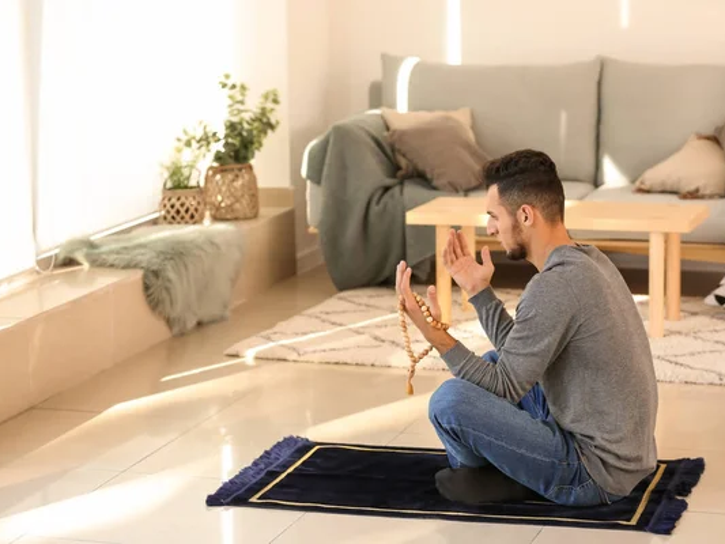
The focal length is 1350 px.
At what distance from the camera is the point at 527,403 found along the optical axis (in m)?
3.29

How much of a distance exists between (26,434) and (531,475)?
64.2 inches

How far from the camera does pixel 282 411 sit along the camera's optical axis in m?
4.14

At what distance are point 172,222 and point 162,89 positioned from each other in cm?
60

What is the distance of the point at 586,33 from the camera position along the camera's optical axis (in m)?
6.66

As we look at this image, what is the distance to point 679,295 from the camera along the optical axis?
205 inches

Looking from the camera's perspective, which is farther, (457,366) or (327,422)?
(327,422)

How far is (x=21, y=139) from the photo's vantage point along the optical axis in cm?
478

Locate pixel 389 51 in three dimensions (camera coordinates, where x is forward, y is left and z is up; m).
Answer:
(7.01, -0.14, 1.15)

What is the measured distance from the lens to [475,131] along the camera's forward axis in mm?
6402

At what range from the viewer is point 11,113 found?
471 centimetres

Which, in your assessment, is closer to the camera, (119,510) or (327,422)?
(119,510)

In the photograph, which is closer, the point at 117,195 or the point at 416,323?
the point at 416,323

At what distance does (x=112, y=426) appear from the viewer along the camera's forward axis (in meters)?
4.04

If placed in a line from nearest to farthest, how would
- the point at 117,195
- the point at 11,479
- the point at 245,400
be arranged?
the point at 11,479 < the point at 245,400 < the point at 117,195

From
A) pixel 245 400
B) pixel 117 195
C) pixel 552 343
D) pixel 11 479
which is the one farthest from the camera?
pixel 117 195

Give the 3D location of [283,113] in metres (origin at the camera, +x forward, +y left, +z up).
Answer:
(6.54, 0.38, 0.77)

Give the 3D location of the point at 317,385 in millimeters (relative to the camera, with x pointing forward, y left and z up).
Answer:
(4437, 148, -374)

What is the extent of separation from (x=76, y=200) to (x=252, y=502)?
7.56 ft

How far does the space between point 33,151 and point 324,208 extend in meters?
1.55

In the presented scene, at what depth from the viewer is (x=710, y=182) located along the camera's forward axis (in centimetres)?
566

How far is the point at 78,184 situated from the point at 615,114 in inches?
99.6

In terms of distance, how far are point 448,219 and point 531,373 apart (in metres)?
2.19
